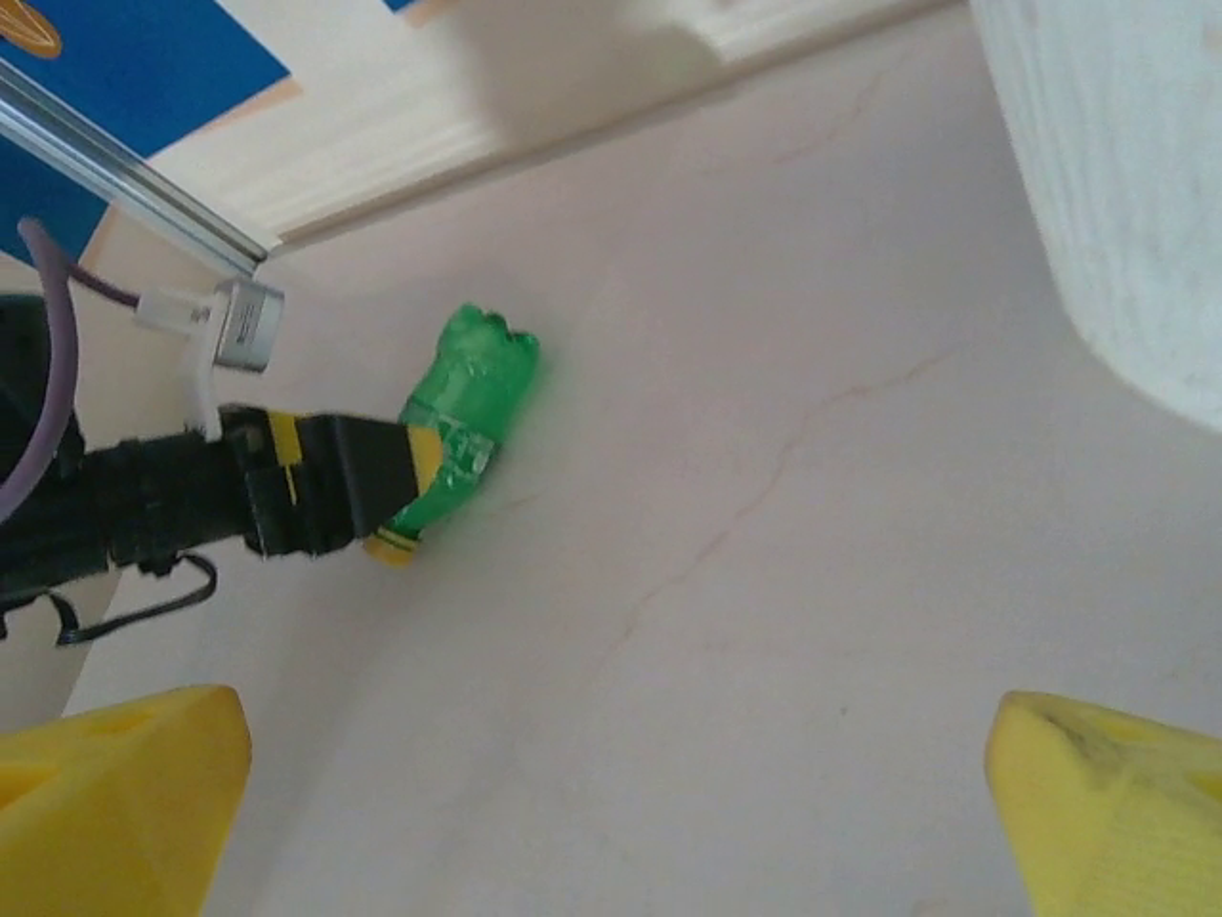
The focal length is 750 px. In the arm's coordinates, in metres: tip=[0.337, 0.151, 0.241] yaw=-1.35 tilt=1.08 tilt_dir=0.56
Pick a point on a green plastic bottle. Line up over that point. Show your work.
Green plastic bottle: at (468, 396)
Going straight down, the gripper lands at: (953, 829)
Gap right in the picture ≈ -0.210 m
Gap up in the picture ≈ 0.229 m
Picture right, in the arm's axes = (cos(yaw), sin(yaw)) = (cos(-1.35), sin(-1.35)) = (0.219, -0.976)
Picture up, in the arm's axes = (-sin(yaw), cos(yaw)) = (0.976, 0.219)
Move = gap right × picture right + gap up × picture up = -0.210 × (0.219, -0.976) + 0.229 × (0.976, 0.219) = (0.178, 0.255) m
Target = tip + move = (0.337, 0.151) + (0.178, 0.255) = (0.515, 0.406) m
Distance to move = √(0.178² + 0.255²) = 0.311 m
Lined up to begin with (within 0.02 m)? 0.311 ≥ 0.02, so no
